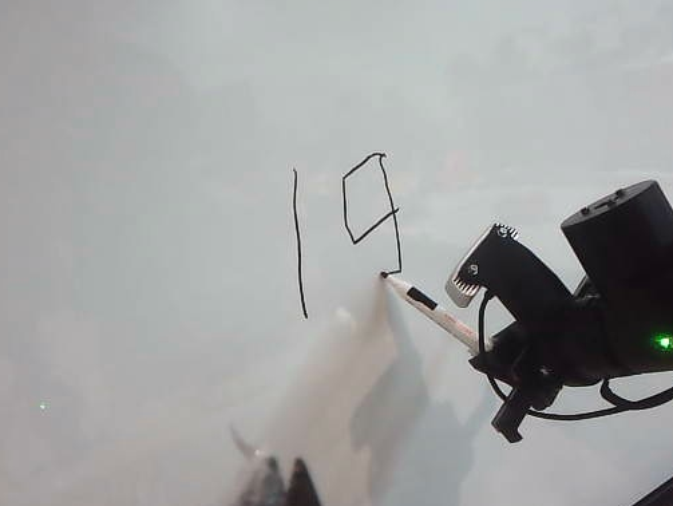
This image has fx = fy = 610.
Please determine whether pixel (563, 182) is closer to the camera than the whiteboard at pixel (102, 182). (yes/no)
no
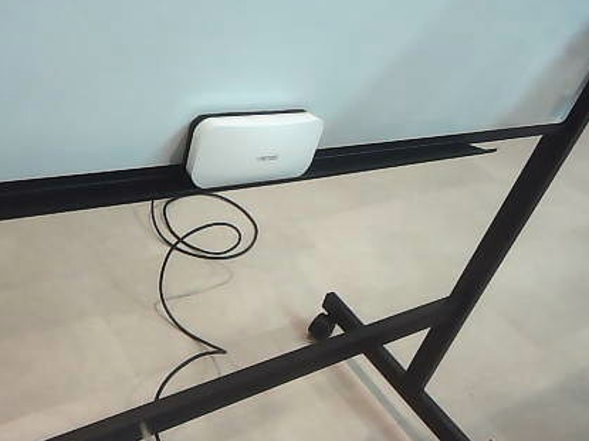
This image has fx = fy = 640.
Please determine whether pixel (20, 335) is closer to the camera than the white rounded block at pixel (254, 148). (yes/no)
no
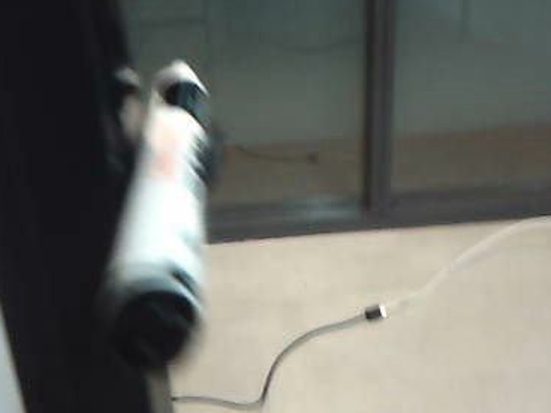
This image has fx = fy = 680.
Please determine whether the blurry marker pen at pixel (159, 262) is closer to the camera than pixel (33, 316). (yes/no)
yes
